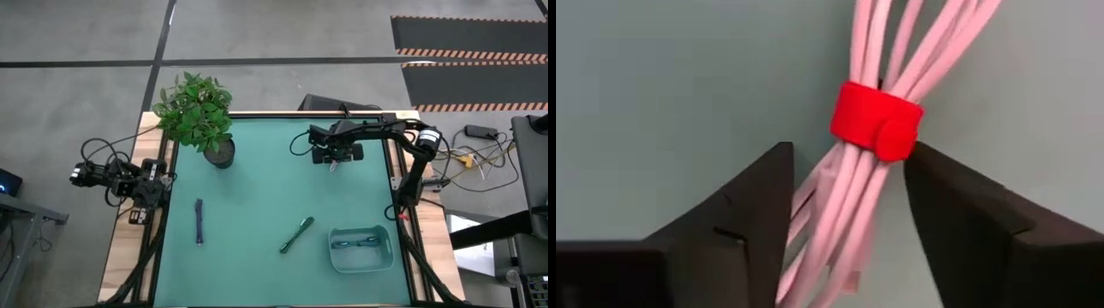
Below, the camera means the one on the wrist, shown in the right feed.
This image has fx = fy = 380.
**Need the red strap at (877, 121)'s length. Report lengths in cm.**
2.0 cm

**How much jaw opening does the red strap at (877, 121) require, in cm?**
1.3 cm

